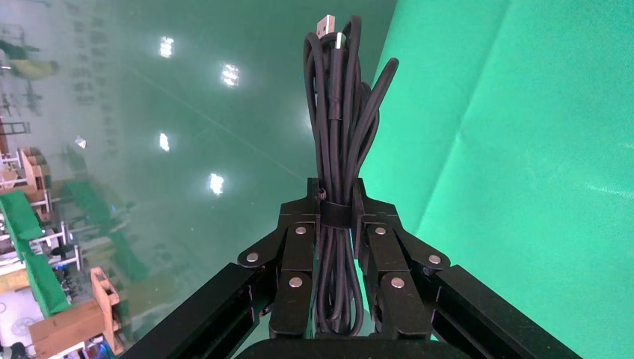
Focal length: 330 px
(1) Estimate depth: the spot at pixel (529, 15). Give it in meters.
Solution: About 0.280 meters.
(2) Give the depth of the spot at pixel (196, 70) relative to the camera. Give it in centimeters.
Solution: About 59.2 centimeters.
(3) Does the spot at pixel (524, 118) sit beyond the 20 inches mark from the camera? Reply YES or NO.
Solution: NO.
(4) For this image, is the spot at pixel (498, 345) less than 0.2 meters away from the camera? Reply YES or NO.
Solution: YES.
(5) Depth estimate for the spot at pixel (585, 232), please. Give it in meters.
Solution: About 0.294 meters.
